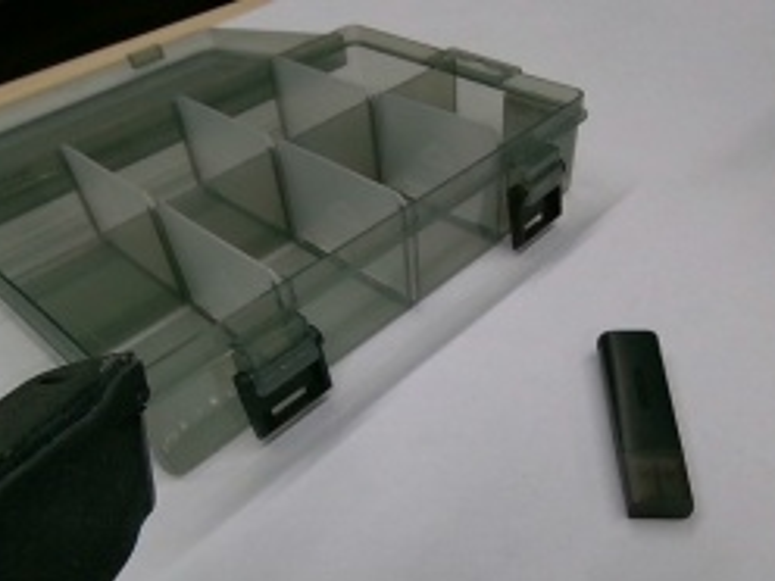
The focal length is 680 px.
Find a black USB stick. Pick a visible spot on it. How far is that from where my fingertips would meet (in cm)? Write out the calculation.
Where the fingertips would meet: at (492, 420), depth ≈ 11.4 cm
Black USB stick: at (648, 445), depth ≈ 17.9 cm
Forward = object depth - fingertip depth = 17.9 - 11.4 = 6.5 cm
Right of the fingertips ≈ 4.7 cm
Down from the fingertips ≈ 1.1 cm
Distance = √(forward² + right² + down²) = √(6.5² + 4.7² + 1.1²) = 8.1 cm
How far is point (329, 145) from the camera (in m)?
0.255
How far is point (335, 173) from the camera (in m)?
0.220
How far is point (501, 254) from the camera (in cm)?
25.4
